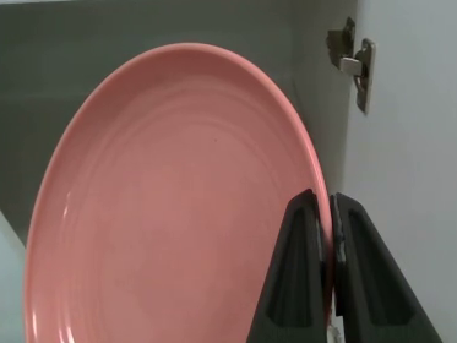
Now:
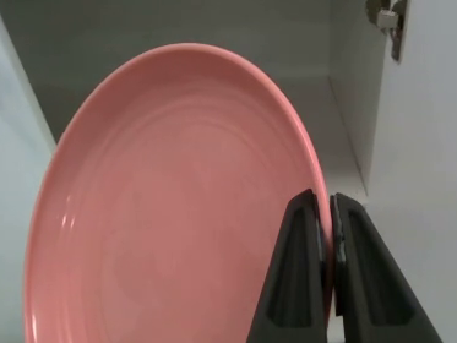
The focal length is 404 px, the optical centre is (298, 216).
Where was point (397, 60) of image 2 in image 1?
[363, 111]
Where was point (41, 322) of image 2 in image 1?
moved
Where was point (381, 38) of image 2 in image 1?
[346, 81]
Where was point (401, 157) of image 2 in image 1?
[370, 208]
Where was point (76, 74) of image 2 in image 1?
[18, 88]
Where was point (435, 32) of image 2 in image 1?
[402, 97]
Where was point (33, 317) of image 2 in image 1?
moved
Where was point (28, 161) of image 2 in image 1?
out of view
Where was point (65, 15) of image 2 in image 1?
out of view
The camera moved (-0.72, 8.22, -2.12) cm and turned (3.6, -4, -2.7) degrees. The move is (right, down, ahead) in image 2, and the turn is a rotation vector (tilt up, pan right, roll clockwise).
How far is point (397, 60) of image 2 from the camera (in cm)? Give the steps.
Match in image 1: (363, 111)
Lens distortion: small
Without the rotation = (363, 111) rotated by (-3.6, 4, 2.7) degrees = (395, 140)
Disparity in y = 140 - 60 = 80 px
Pixels from centre = 140 - 216 = -76 px
Depth = (focal length * move down - pixels from centre * move ahead) / disparity = (404 * 8.22 - (-76) * (-2.12)) / 80 = (3320.88 - 161.12) / 80 = 3159.76 / 80 = 39.5 cm
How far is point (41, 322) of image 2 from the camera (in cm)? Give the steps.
Match in image 1: it moved, so can't triangulate
Depth by eye: about 17.6 cm
